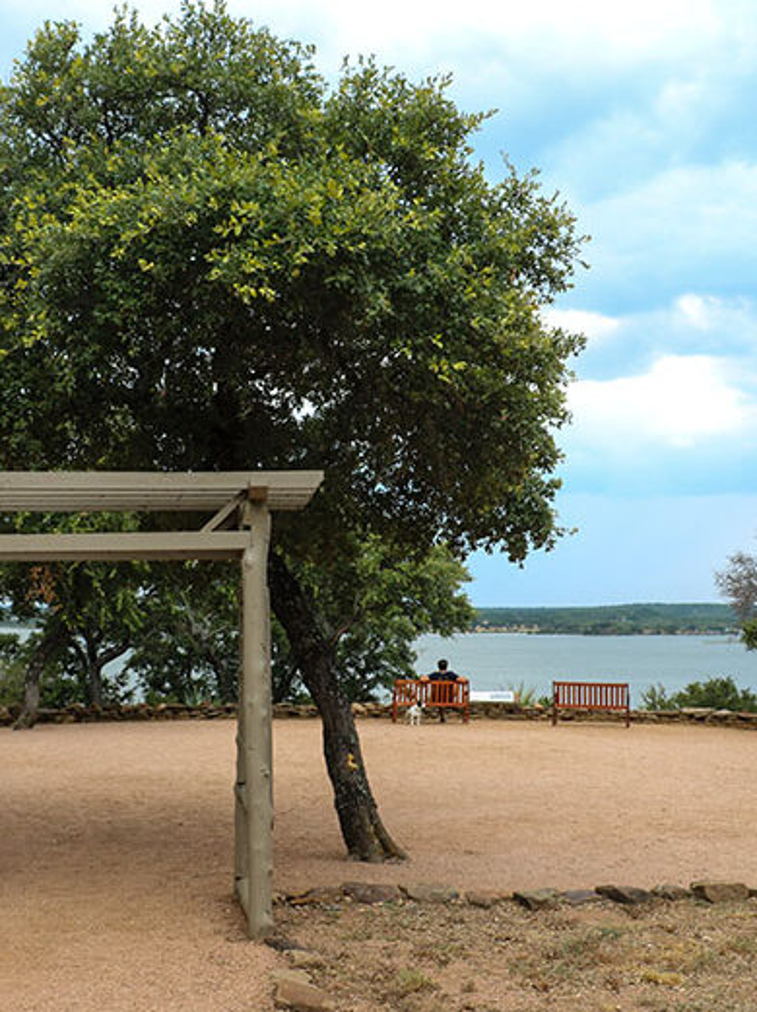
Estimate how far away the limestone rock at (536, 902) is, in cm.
791.4
